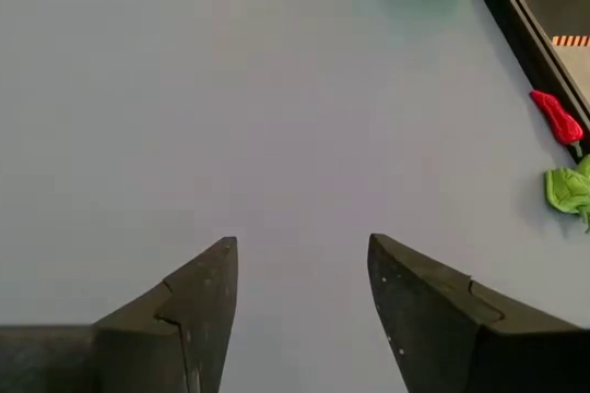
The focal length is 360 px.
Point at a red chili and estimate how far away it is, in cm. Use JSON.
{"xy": [566, 130], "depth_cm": 27.7}
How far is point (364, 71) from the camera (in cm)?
25.7
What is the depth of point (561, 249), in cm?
23.9
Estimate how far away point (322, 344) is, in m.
0.17
